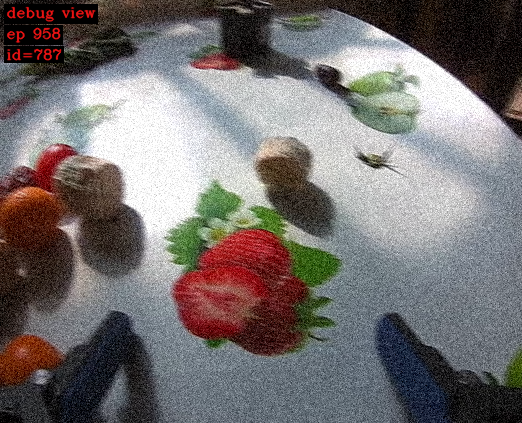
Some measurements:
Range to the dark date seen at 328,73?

9.5 in.

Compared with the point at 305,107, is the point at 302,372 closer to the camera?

Yes.

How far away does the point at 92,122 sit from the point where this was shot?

8.2 in.

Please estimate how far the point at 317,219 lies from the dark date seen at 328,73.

6.4 in.

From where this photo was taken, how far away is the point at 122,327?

3.8 in.

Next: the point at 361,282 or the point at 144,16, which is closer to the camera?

The point at 361,282.

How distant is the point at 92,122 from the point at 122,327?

7.4 in.

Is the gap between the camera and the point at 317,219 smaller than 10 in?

Yes.

